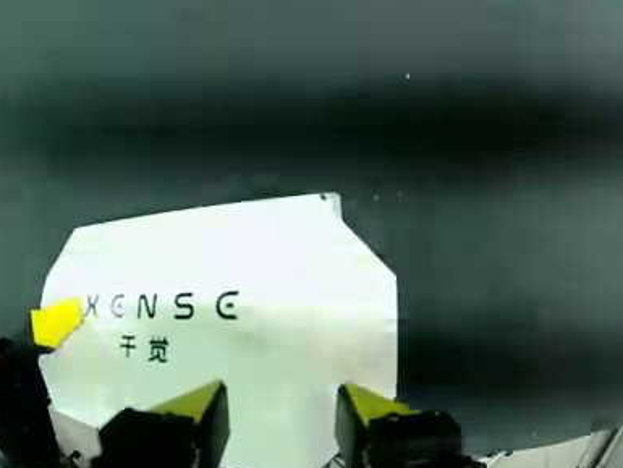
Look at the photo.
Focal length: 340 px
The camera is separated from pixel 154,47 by 214 mm.
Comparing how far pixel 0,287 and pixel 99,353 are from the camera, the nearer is pixel 99,353.
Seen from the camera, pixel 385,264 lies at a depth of 216 mm.
